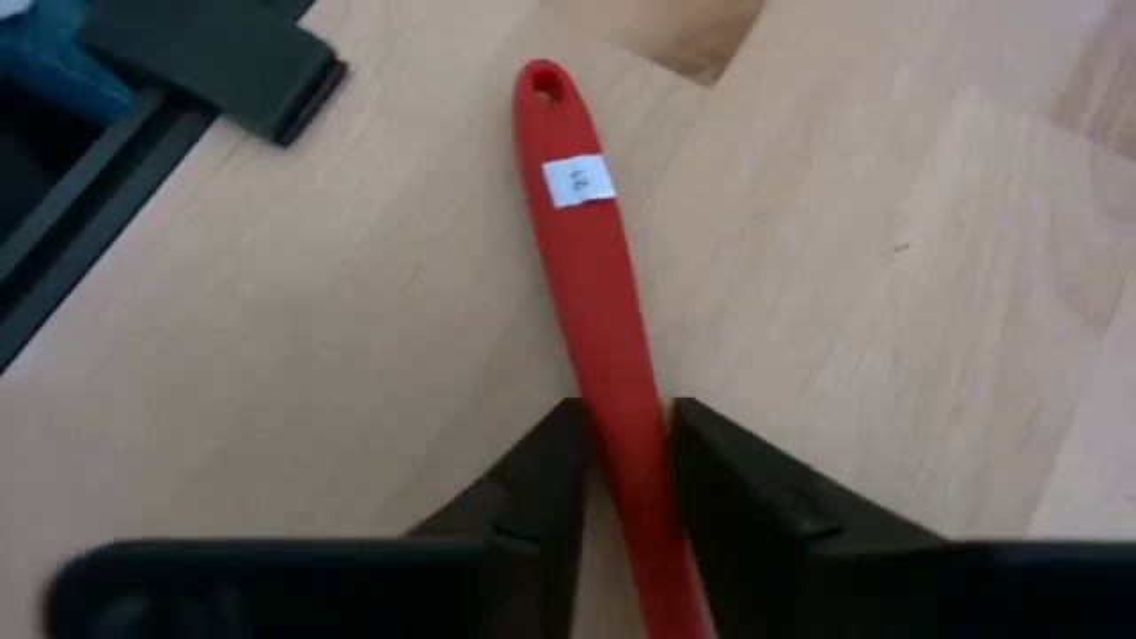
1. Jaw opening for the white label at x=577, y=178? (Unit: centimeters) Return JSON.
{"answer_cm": 1}
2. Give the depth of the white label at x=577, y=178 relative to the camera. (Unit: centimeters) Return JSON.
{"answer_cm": 10}
